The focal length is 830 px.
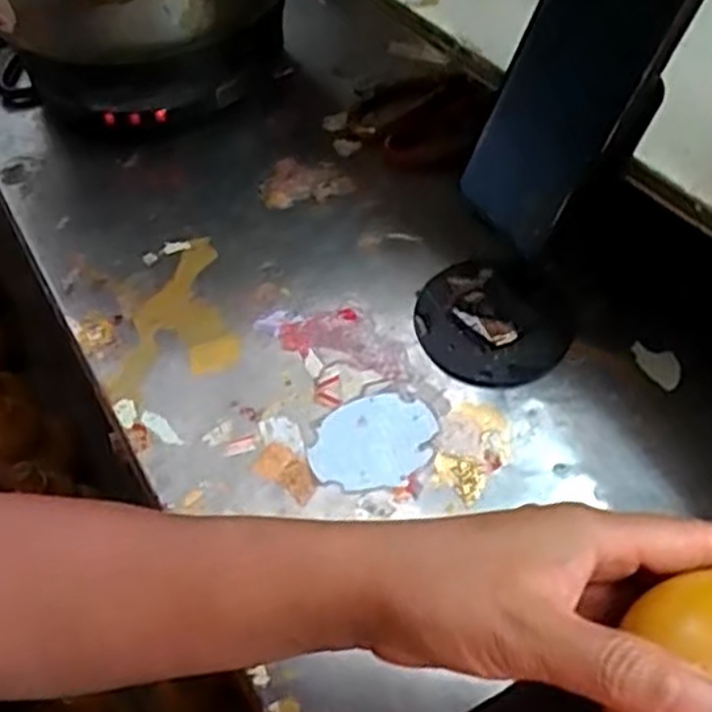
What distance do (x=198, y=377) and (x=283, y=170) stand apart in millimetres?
193

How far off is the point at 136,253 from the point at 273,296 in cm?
10.5

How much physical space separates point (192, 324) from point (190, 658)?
0.23 metres

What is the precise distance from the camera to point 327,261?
0.54m

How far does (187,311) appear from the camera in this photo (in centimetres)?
51.8

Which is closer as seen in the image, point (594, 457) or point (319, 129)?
point (594, 457)

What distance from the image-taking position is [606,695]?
248 mm

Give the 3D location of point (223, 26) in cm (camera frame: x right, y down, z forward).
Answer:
(-9.3, -23.0, 55.7)

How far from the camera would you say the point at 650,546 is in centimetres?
29.2

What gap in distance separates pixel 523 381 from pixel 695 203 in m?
0.14

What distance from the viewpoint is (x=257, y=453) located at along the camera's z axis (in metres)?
0.45

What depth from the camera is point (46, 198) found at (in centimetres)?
58.7

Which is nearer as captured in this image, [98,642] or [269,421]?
[98,642]

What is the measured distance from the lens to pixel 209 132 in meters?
0.64

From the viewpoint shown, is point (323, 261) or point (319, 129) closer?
point (323, 261)

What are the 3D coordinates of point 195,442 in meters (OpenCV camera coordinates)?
(-0.088, 0.047, 0.457)

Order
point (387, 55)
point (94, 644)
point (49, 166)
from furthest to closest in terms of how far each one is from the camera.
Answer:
point (387, 55), point (49, 166), point (94, 644)

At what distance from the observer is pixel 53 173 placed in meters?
0.60

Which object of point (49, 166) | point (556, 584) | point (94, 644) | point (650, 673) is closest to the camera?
point (650, 673)

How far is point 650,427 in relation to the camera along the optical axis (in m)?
0.47

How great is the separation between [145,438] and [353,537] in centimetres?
19.7

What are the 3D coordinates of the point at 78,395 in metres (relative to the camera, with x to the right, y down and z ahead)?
(-0.380, 0.053, 1.129)

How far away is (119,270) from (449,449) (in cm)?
25.3
